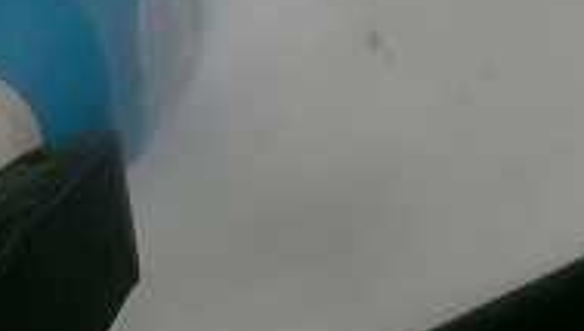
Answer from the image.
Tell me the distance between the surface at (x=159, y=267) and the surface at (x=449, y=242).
about 15.2 cm

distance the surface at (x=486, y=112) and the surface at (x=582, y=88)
about 5.1 cm

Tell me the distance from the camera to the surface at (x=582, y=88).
about 32.4 cm

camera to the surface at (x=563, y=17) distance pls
about 31.1 cm

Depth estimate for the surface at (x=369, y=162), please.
about 34.1 cm

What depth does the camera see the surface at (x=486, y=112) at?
about 33.0 cm

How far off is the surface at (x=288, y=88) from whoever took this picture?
about 32.8 cm

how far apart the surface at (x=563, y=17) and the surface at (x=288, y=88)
about 14.0 cm

